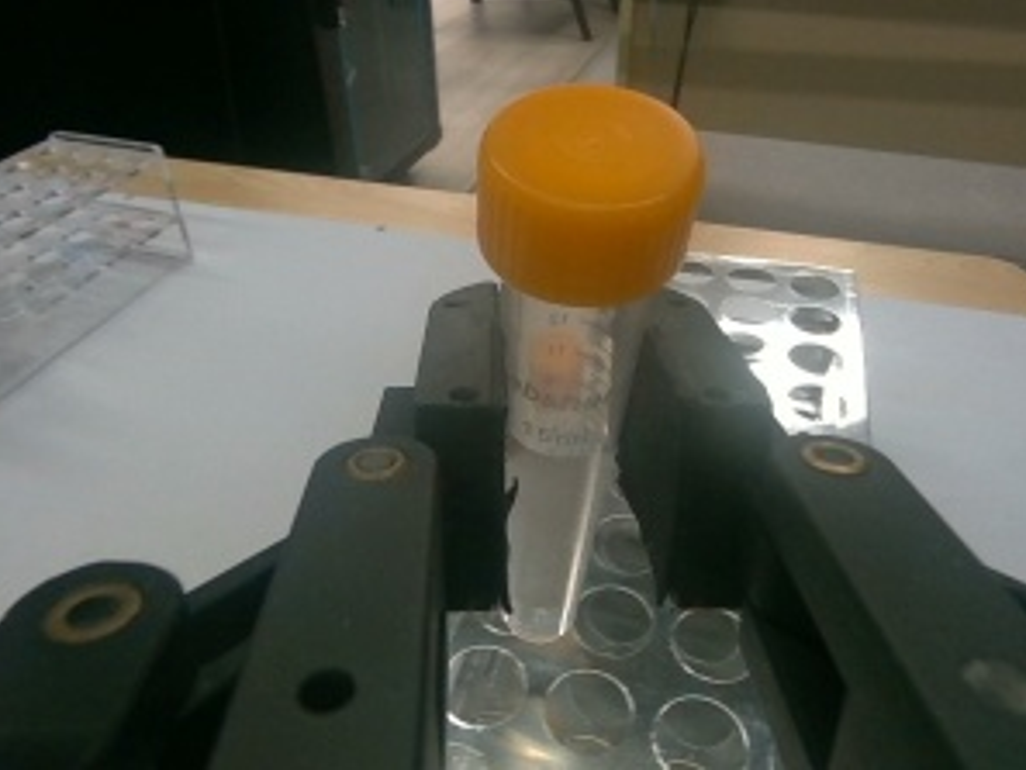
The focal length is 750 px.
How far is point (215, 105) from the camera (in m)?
1.51
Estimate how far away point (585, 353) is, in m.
0.07
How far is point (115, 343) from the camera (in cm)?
39.4
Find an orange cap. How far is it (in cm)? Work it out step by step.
Location: (592, 167)
Opposite edges: (590, 88), (590, 305)
Size in pixels = 305 - 88 = 217 px
Physical size ≈ 1.8 cm
Depth = focal length * physical size / size in pixels = 750 * 1.8 / 217 = 6.2 cm
